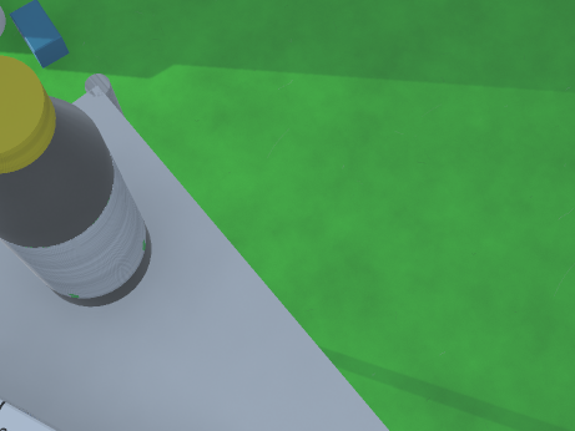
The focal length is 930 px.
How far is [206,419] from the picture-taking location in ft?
1.180

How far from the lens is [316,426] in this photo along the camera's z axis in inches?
14.11

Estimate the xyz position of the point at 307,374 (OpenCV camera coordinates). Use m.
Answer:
(0.008, 0.062, 0.365)

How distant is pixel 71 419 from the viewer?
1.181 ft

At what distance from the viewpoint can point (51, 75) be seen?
3.003ft

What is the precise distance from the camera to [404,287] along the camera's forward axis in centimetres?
84.4

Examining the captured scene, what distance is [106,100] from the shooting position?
1.323 ft

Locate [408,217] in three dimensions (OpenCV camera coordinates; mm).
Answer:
(112, 2, 865)

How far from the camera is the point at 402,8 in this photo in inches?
36.82

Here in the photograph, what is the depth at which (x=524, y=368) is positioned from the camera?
820 millimetres

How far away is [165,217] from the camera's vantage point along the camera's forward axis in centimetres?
38.6
